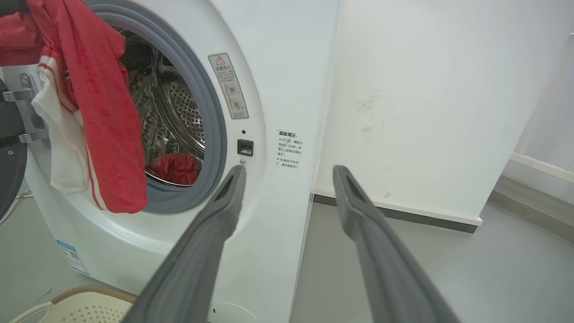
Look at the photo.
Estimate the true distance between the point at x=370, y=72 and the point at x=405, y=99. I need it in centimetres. 15.5 centimetres
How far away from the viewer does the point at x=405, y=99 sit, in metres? 0.770 metres
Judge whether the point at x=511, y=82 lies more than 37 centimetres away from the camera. Yes
